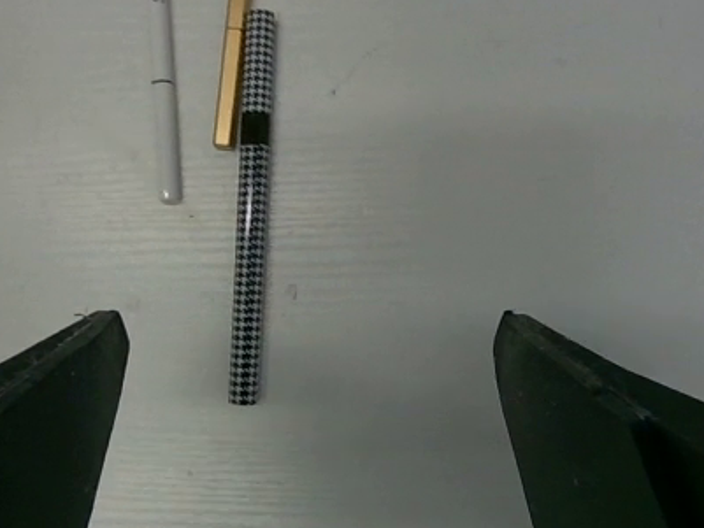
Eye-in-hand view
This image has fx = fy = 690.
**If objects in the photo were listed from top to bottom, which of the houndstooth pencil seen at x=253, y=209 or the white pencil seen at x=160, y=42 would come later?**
The houndstooth pencil

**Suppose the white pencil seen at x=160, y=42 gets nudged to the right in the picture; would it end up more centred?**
Yes

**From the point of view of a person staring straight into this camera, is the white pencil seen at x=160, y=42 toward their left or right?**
Right

